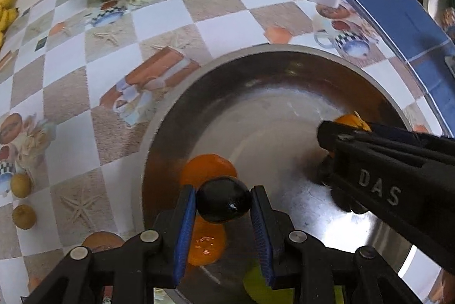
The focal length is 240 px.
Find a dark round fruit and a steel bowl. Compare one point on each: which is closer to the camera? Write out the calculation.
Dark round fruit: pixel (223, 199), depth ≈ 10.7 cm
Steel bowl: pixel (253, 107), depth ≈ 20.4 cm
Comparison: 10.7 < 20.4
Closer to the camera: dark round fruit
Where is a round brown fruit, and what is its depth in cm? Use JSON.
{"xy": [27, 220], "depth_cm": 15.5}
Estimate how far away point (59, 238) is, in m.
0.165
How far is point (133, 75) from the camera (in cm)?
22.3
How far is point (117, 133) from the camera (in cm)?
20.2
